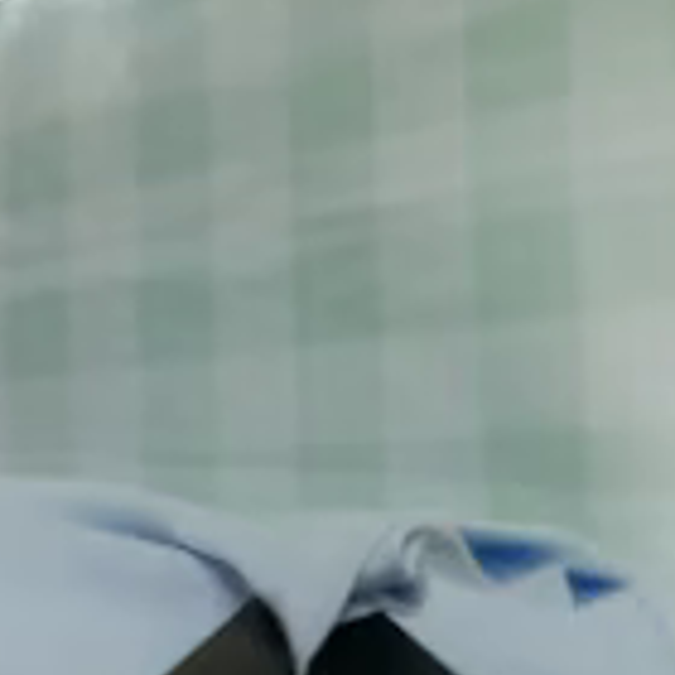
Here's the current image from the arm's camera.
Camera distance of the point at (310, 388)? Reply in plain English.
The camera is 46cm from the point at (310, 388).

If I'm looking through this camera, how far away is the point at (479, 142)? Reply in plain English.
I'd estimate 44cm.

What depth would a depth sensor at the camera report for the point at (190, 306)? Reply in plain English.
49cm.

